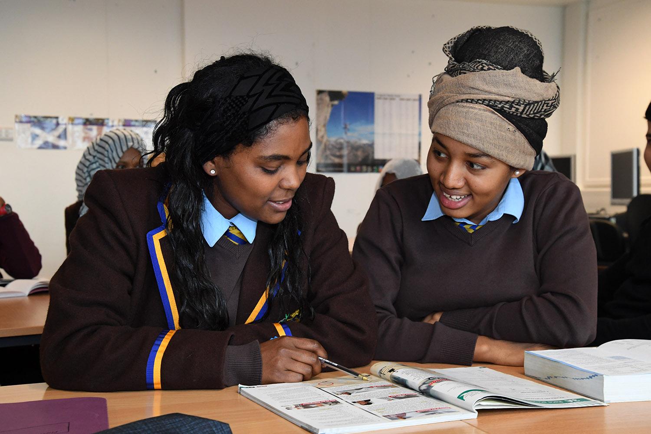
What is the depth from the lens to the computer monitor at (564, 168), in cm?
595.3
